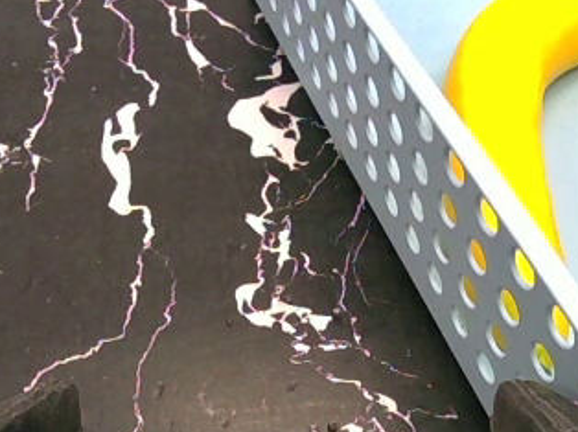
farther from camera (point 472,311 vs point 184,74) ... point 184,74
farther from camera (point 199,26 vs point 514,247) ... point 199,26
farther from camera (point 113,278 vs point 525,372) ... point 113,278
